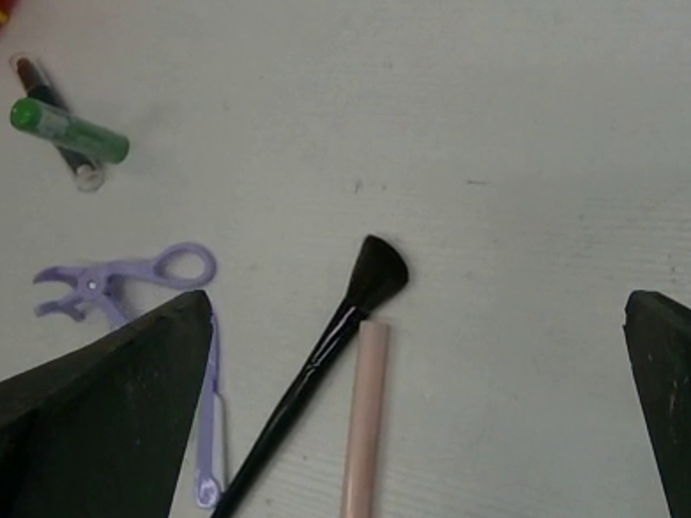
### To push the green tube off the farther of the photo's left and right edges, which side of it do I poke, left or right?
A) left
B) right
A

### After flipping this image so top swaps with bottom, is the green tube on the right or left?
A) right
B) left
B

